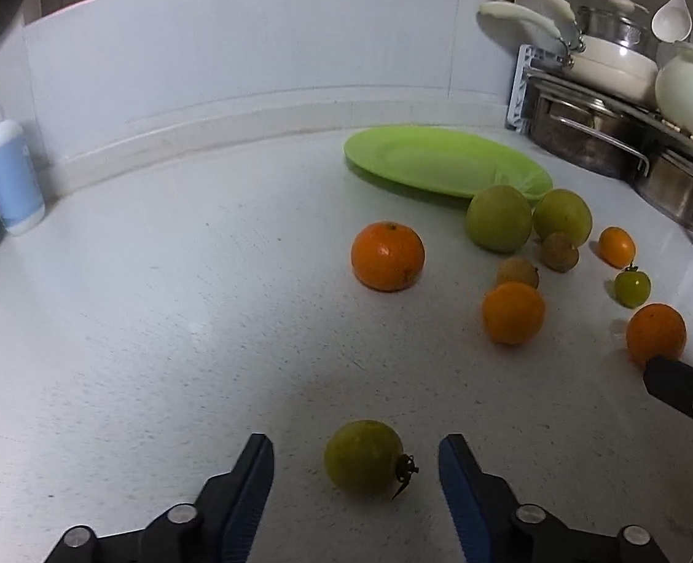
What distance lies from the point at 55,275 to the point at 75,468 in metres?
0.189

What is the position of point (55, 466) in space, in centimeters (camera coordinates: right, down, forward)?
(-13.9, 7.9, 12.2)

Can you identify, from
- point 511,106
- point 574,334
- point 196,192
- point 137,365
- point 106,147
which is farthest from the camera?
point 511,106

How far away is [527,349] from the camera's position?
0.186m

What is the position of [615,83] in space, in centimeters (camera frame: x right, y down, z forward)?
(38.3, -31.4, 39.4)

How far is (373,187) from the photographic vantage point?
34.1 cm

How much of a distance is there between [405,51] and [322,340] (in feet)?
1.593

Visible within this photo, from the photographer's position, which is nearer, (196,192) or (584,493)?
(584,493)

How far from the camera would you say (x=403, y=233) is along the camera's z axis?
209 mm

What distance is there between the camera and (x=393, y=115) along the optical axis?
0.524 m

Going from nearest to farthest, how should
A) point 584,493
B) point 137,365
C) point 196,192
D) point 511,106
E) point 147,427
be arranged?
point 584,493 → point 147,427 → point 137,365 → point 196,192 → point 511,106

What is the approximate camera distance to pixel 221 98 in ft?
1.408

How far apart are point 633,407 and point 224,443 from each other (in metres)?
0.208

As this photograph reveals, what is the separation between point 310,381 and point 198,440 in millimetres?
58

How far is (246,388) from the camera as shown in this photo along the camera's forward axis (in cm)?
16.4

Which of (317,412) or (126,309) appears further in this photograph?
(126,309)

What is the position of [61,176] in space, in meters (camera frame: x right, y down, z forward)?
(-0.358, -0.152, 0.368)

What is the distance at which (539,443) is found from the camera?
14.1 centimetres

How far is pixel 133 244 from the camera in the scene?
26.9 centimetres

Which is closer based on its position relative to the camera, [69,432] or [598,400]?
[69,432]

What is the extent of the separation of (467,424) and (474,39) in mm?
600

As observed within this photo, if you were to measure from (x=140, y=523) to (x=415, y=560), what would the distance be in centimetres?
10.7

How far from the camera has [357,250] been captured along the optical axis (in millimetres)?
212
